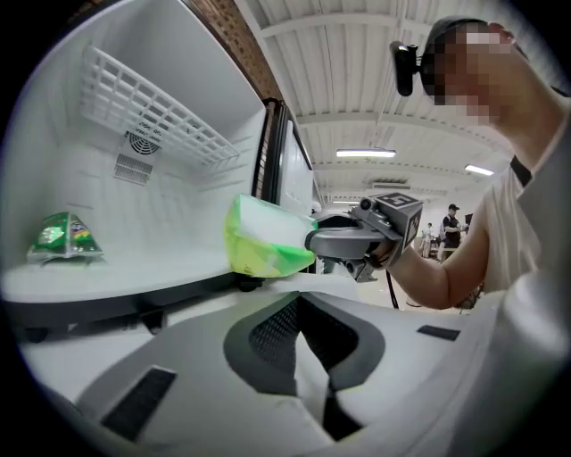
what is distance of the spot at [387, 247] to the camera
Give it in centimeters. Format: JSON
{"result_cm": 16.3}
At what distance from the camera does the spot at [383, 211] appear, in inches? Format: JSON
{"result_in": 7.0}
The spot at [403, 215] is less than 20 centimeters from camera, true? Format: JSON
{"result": true}
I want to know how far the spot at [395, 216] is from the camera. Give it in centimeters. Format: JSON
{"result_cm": 15.8}
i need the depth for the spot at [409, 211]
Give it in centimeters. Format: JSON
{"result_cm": 14.5}
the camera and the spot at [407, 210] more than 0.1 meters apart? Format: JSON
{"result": true}
